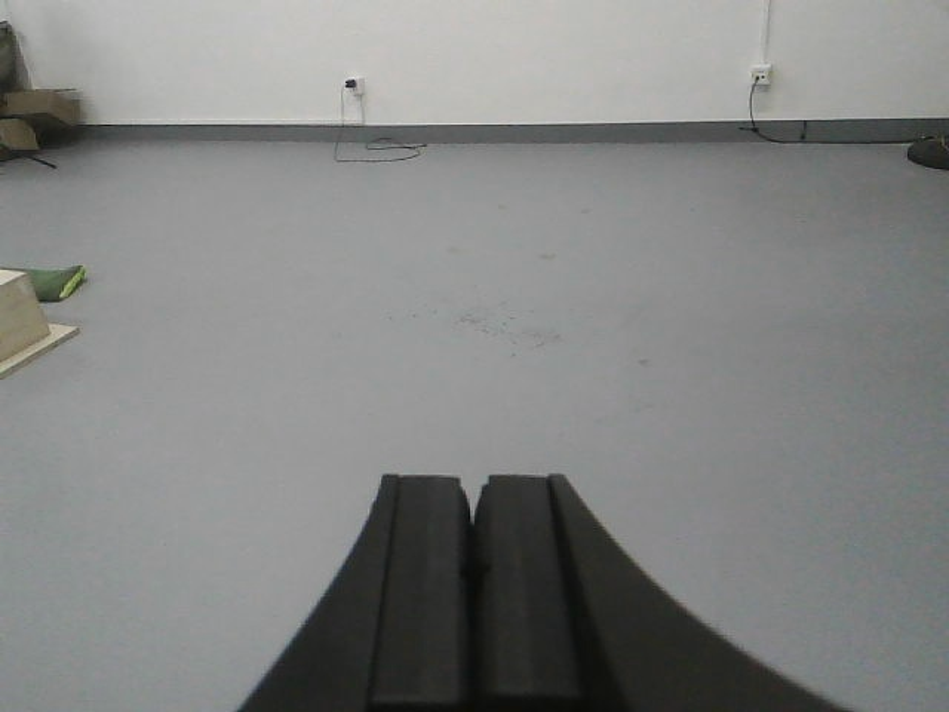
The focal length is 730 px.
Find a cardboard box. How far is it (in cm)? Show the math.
Location: (45, 110)
Edge pixels: (40, 89), (40, 131)
Size in the image = 131 - 89 = 42 px
Actual size: about 25.7 cm
Depth = focal length * actual size / size in the image = 730 * 25.7 / 42 = 446.7 cm
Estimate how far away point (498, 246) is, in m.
2.595
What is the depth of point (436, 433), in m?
1.643
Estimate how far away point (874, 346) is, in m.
1.798
